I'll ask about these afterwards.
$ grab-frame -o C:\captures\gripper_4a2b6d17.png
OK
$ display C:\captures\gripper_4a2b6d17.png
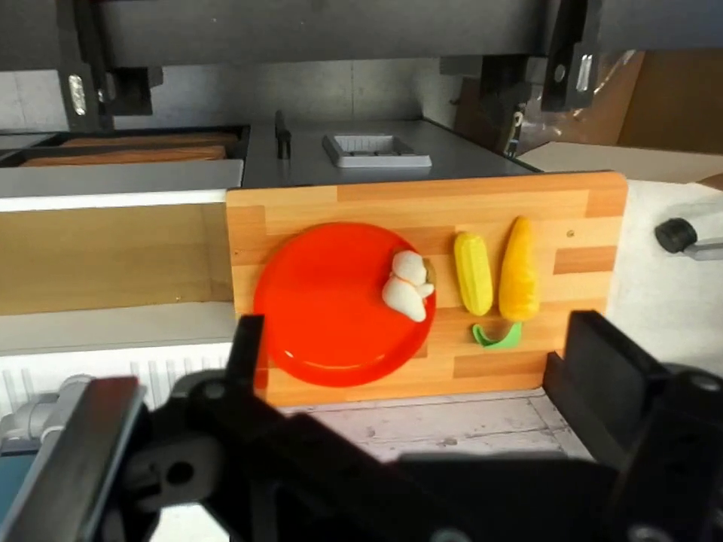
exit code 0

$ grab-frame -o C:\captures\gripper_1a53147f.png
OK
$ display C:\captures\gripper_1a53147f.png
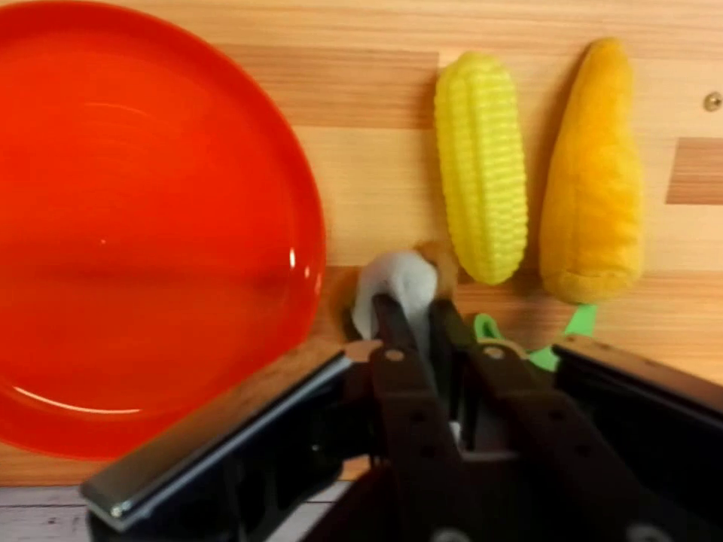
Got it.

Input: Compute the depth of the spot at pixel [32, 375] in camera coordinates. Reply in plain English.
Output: Measured from the camera, the spot at pixel [32, 375] is 23.8 centimeters away.
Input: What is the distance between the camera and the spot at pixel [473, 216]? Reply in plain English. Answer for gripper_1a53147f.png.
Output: The distance between the lens and the spot at pixel [473, 216] is 21.6 centimeters.
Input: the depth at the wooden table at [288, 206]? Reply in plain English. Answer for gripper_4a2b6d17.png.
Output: Looking through the camera, the wooden table at [288, 206] is about 52.9 centimeters away.
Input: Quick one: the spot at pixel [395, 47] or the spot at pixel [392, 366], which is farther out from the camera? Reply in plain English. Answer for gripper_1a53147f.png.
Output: Between the spot at pixel [392, 366] and the spot at pixel [395, 47], the more distant from the lens is the spot at pixel [395, 47].
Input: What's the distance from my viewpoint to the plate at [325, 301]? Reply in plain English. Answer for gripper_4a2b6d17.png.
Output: From where the picture was taken, the plate at [325, 301] is about 56.4 centimeters away.
